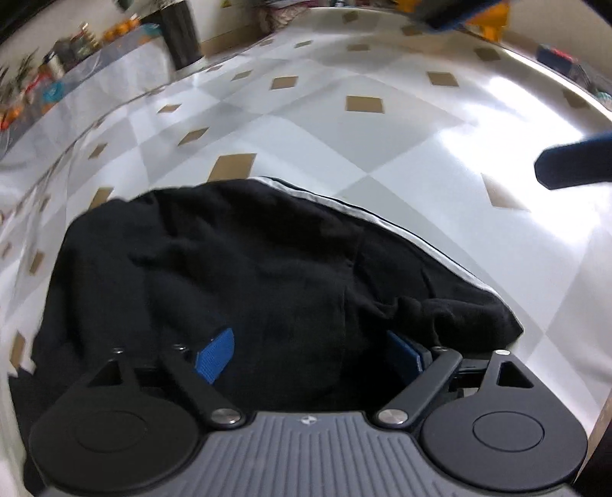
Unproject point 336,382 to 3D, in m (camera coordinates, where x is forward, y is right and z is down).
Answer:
(0.139, 0.015, 0.060)

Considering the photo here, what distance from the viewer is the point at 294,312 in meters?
0.156

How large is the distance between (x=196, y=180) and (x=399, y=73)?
1.121 ft

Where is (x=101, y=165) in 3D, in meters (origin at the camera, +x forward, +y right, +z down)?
(0.389, -0.369, -0.179)

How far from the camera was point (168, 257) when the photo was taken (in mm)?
172

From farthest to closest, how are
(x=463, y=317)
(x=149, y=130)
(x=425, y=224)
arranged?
(x=149, y=130)
(x=425, y=224)
(x=463, y=317)

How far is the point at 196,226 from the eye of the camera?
0.188m

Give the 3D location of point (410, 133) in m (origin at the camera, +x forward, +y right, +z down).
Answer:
(0.257, 0.105, -0.136)

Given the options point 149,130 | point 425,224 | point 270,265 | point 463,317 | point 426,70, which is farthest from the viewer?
point 149,130

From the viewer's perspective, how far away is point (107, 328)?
13.4cm

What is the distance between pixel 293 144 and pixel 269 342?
198mm

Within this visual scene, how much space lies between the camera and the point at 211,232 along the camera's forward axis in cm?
18.2

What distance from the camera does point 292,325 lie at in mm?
153

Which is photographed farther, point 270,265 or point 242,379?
point 270,265

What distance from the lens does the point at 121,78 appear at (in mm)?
949

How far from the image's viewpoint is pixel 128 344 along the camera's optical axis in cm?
13.6

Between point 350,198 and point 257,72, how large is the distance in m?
0.464

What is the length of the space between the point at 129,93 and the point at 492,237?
1592 millimetres

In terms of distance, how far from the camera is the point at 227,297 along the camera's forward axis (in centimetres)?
16.3

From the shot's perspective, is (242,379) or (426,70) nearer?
(242,379)

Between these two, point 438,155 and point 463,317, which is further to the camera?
point 438,155

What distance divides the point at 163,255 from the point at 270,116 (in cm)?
23.5

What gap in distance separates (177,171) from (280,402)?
268 mm
